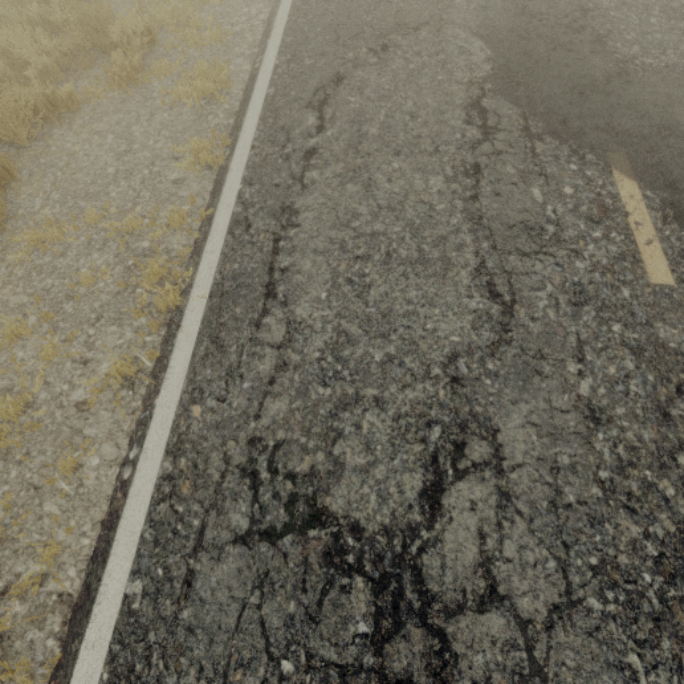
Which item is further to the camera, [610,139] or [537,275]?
[610,139]

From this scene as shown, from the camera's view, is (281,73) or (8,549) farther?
(281,73)

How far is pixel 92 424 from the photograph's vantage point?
3.14 m

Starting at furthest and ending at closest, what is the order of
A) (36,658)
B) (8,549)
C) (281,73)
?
(281,73), (8,549), (36,658)

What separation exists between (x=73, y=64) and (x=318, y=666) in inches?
288

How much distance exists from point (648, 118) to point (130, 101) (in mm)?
5809

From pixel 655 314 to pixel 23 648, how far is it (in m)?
4.71

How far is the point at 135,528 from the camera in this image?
2.70m

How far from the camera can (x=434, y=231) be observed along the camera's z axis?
12.0 feet

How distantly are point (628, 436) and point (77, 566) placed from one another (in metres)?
3.61

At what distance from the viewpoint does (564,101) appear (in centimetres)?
441

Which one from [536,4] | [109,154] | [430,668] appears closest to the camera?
[430,668]

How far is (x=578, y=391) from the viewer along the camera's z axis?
300cm

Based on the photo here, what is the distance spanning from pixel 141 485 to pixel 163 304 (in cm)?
146

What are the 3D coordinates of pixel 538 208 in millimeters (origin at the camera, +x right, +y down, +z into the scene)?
(1704, -1175, 3750)

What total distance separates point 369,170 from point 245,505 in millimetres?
3143

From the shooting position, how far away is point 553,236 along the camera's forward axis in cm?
361

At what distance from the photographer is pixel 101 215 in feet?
13.4

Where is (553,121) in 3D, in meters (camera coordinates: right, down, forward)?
(2.11, -2.23, 4.28)

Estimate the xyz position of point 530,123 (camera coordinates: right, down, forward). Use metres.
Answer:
(1.89, -2.21, 4.27)

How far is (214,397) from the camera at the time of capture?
307cm

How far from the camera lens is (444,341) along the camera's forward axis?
10.5 ft

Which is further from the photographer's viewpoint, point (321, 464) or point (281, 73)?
point (281, 73)
